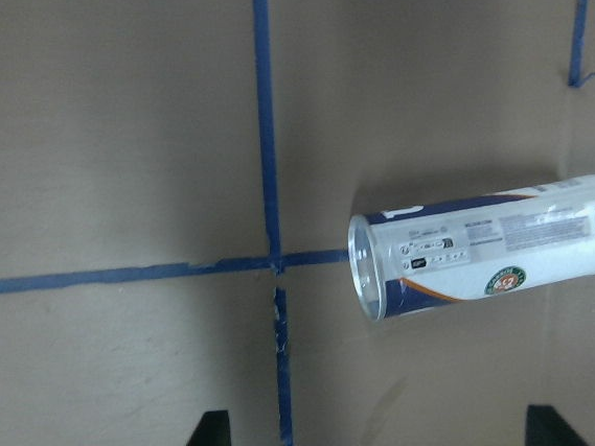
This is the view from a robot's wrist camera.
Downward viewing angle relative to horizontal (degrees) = 76°
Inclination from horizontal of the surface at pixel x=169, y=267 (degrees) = 0°
